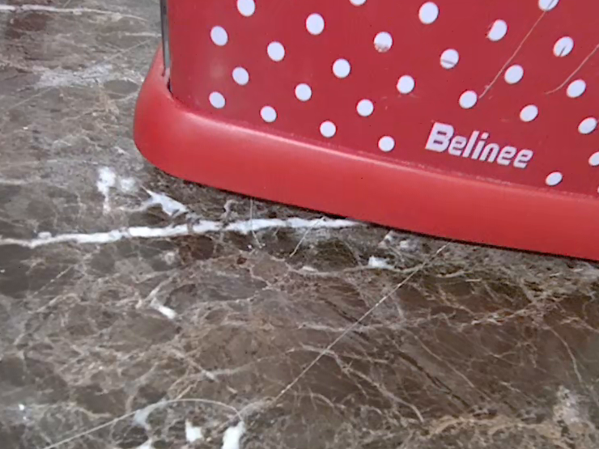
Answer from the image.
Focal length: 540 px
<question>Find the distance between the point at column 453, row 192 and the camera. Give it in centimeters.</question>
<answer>23.5cm</answer>
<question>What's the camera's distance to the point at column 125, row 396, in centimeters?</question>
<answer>18.2cm</answer>
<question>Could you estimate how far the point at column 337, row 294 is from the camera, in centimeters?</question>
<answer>23.0cm</answer>
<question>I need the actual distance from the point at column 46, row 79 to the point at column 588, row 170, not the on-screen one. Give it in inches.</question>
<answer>10.3in</answer>
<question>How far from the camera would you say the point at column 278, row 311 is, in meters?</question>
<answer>0.218m</answer>
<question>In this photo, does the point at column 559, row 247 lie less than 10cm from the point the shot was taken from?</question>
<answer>nope</answer>
